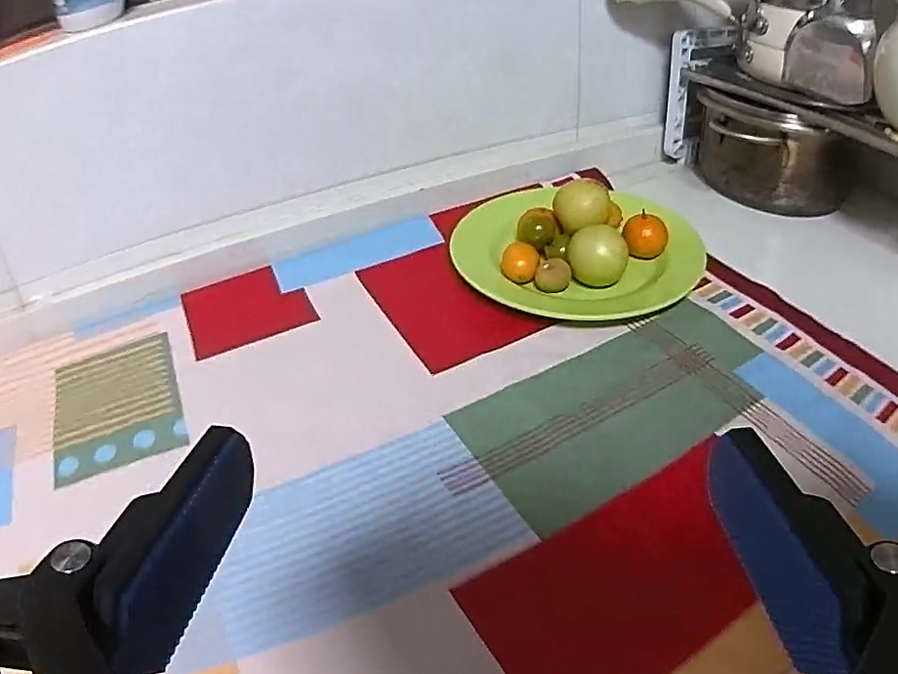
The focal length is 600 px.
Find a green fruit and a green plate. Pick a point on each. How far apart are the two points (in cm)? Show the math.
Green fruit: pixel (597, 253), depth ≈ 45.9 cm
Green plate: pixel (652, 284), depth ≈ 46.8 cm
Gap across the image ≈ 5.3 cm
Depth gap = 46.8 - 45.9 = 0.9 cm
Distance = sqrt(gap across the image^2 + depth gap^2) = sqrt(5.3^2 + 0.9^2) = 5.4 cm
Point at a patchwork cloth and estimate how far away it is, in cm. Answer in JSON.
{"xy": [478, 632], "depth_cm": 24.5}
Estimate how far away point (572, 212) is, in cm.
48.7
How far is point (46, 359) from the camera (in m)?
0.404
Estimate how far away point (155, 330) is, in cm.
44.4
